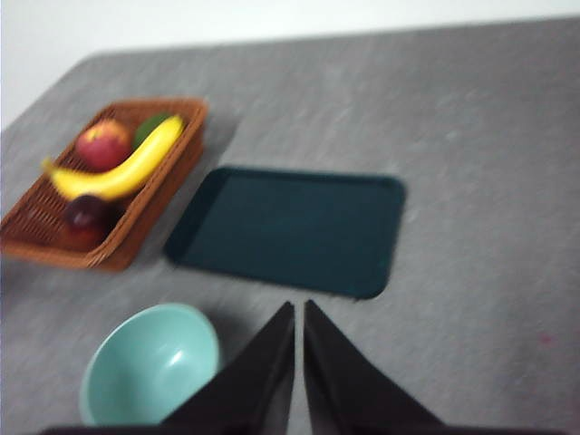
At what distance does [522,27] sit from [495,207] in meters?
0.349

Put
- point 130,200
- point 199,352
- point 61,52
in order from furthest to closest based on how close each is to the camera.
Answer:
1. point 61,52
2. point 130,200
3. point 199,352

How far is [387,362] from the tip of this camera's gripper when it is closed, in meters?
0.261

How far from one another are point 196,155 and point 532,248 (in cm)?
43.2

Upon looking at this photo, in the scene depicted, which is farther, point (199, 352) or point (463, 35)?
point (463, 35)

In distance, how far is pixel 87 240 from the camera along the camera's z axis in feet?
1.633

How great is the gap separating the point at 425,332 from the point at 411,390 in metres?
0.052

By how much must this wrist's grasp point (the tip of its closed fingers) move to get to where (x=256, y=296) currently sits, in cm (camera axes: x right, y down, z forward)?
(-4.4, 5.5, 30.4)

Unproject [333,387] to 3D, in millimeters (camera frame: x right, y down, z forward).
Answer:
(7, 32, 77)

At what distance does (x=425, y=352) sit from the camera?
351 millimetres

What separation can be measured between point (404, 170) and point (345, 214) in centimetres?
9.3

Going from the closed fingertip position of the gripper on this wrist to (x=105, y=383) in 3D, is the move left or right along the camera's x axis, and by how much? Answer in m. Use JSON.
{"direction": "left", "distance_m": 0.164}

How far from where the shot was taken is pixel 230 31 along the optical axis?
0.789 m

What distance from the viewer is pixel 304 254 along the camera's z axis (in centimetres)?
44.2

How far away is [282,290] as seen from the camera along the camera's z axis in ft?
1.390

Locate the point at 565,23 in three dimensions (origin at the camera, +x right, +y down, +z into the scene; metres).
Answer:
(0.386, -0.279, 0.587)

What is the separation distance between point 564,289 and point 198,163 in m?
0.463

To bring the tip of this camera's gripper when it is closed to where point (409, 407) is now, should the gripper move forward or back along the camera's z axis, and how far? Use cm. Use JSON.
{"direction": "back", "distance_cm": 5.3}

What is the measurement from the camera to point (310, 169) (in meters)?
0.526

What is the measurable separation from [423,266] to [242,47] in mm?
581

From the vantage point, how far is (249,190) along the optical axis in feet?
1.730

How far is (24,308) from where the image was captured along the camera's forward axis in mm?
494

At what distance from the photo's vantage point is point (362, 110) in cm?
57.5

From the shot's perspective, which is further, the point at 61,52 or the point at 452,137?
the point at 61,52

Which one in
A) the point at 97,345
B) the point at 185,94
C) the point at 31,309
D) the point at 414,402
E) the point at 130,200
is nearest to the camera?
the point at 414,402

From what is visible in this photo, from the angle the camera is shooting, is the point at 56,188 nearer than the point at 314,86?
Yes

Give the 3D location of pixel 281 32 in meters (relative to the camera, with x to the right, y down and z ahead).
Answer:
(-0.029, -0.340, 0.756)
